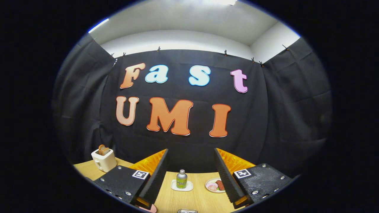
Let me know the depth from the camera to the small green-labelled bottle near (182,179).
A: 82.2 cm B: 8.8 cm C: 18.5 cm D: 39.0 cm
D
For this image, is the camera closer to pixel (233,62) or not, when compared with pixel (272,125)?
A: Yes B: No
B
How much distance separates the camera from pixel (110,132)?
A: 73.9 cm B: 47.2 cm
A
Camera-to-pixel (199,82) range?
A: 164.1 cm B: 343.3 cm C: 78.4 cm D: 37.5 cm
C
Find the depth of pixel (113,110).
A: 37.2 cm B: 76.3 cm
B
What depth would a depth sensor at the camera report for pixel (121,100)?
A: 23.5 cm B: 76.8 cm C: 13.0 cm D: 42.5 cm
B
